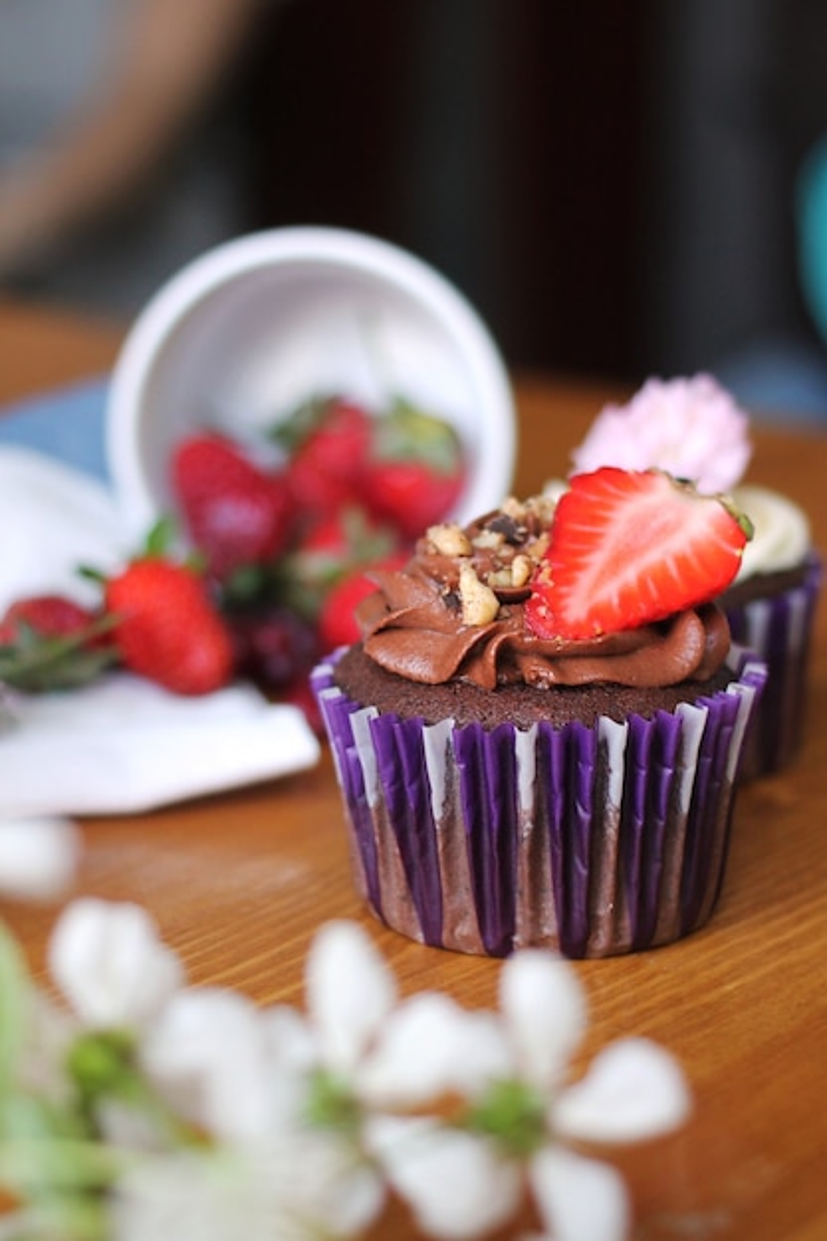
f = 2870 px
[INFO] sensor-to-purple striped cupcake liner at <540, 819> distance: 45.5 cm.
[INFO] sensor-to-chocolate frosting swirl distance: 45.6 cm.
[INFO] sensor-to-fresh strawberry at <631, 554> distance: 44.8 cm.
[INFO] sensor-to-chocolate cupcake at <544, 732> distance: 44.7 cm.
